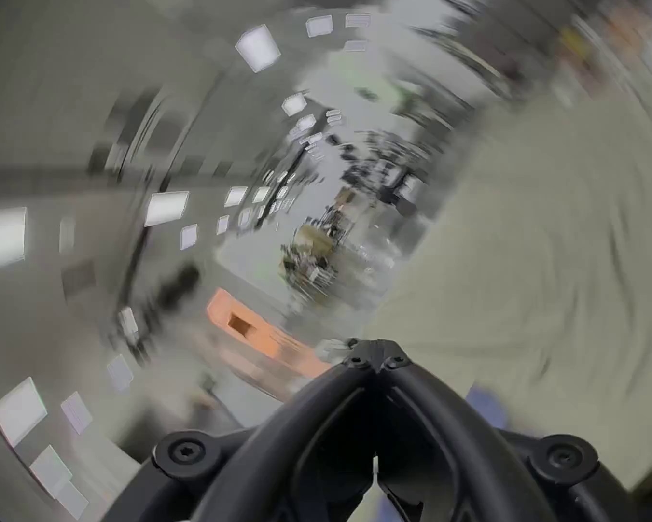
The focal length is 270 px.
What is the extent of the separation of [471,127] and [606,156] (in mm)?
3118

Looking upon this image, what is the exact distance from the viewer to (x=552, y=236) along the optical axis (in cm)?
47.7

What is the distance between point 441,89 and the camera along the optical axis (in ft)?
10.439

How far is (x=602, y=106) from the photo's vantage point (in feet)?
1.330

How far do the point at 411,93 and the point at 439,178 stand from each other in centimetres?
154.2

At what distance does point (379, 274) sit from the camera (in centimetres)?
300.5

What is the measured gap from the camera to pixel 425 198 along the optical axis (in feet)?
9.992

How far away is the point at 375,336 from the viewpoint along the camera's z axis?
102.7cm

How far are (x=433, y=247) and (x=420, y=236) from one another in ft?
5.297

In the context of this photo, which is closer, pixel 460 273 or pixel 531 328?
pixel 531 328

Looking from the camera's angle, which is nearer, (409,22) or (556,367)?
(556,367)

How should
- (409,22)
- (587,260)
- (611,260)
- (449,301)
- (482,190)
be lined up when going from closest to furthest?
(611,260) < (587,260) < (449,301) < (482,190) < (409,22)

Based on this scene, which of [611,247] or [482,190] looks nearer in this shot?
[611,247]

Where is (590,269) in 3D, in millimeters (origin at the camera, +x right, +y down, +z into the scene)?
(482, 35, 344)

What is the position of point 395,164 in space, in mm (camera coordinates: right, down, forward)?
(1114, -1571, 4183)

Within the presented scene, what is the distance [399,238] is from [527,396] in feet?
9.197

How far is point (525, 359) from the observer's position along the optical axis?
39.8cm

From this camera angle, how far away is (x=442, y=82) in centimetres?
299.4

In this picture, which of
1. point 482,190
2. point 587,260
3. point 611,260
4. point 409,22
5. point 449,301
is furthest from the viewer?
point 409,22

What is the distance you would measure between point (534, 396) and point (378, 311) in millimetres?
818

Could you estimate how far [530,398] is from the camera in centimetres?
34.2

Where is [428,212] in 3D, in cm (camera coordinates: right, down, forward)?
(107.9, -50.2, 271.2)

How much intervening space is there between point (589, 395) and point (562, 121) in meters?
0.832
